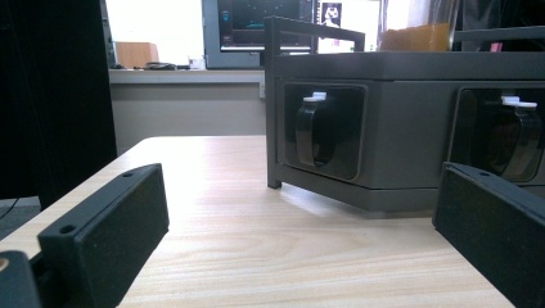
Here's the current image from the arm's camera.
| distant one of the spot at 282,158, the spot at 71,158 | spot at 71,158 |
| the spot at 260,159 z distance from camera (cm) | 41.3 |
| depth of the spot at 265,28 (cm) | 25.9 |
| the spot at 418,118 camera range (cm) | 20.9 |
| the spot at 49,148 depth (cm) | 115.9 |
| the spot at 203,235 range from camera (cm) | 21.7 |
